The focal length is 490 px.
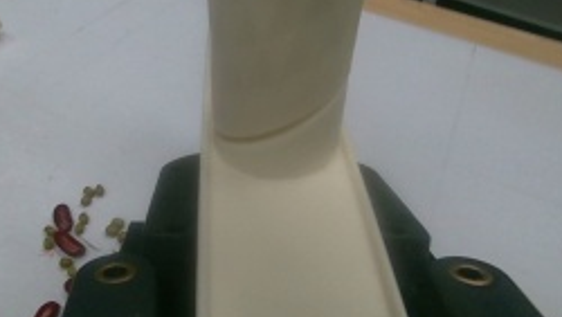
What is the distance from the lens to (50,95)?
259 millimetres

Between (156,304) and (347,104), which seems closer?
(156,304)

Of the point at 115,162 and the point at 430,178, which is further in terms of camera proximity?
the point at 430,178

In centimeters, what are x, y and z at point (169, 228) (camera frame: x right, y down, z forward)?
(-1.9, 1.2, 8.3)

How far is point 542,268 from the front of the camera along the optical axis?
228 mm

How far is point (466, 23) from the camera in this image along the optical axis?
45.3 cm

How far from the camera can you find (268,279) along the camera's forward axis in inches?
2.96

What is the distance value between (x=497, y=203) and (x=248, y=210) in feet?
0.67

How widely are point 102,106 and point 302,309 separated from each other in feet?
0.72

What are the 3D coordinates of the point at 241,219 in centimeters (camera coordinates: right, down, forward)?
(-0.7, 1.1, 8.4)

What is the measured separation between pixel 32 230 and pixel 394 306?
169 mm

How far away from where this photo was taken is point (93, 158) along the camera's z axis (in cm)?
22.9

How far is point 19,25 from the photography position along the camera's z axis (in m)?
0.31

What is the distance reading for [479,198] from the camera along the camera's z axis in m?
0.26

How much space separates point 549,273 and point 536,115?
0.422 ft

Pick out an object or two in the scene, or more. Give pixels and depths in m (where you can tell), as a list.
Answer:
- red beans [66, 234]: 0.191 m
- round shaft [286, 23]

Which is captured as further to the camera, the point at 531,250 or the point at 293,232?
the point at 531,250

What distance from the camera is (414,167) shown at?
266 mm
